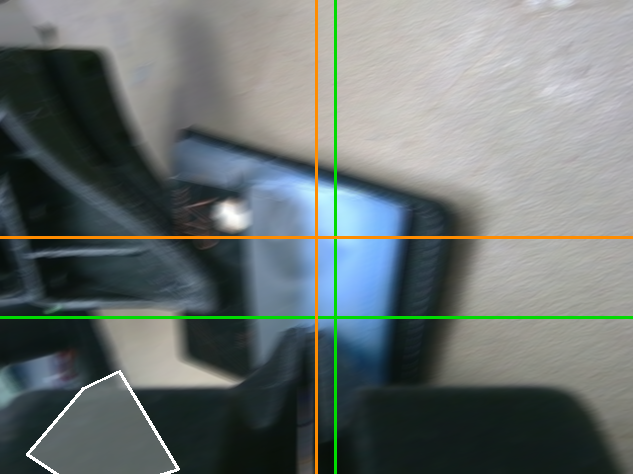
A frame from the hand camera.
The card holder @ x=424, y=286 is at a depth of 4.7 inches.
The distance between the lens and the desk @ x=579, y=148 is 3.7 inches.
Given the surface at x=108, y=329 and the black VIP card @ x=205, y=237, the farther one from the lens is the surface at x=108, y=329.
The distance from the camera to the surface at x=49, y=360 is 19.1 inches.
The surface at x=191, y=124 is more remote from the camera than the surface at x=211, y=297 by 2.5 inches.
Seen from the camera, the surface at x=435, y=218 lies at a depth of 4.5 inches.
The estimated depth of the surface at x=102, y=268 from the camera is 6.7 inches.
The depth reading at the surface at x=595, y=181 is 3.6 inches.
